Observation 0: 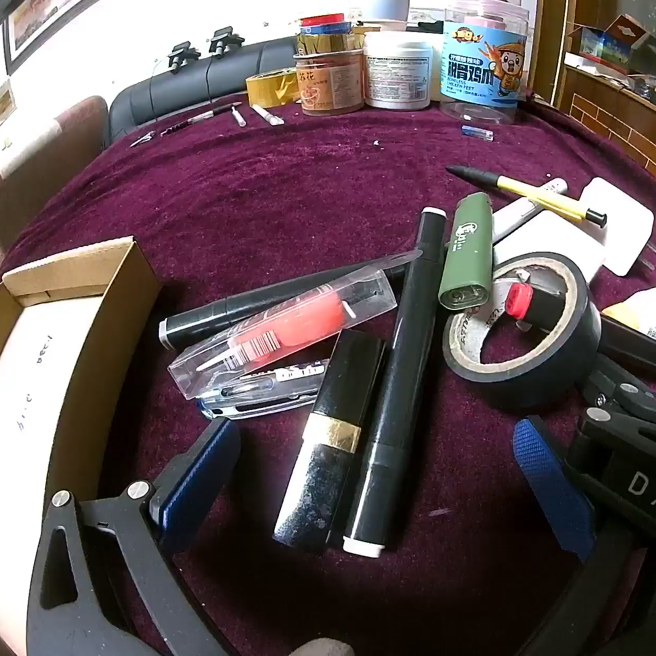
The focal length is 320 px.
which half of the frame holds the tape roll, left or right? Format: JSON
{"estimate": "right"}
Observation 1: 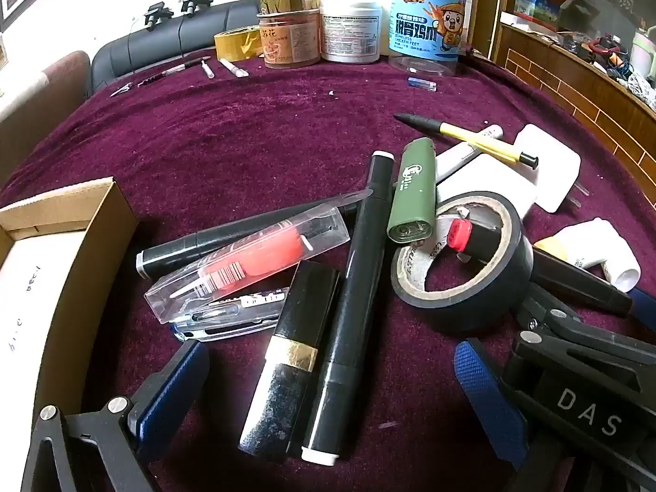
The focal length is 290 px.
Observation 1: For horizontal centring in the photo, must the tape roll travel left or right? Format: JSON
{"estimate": "left"}
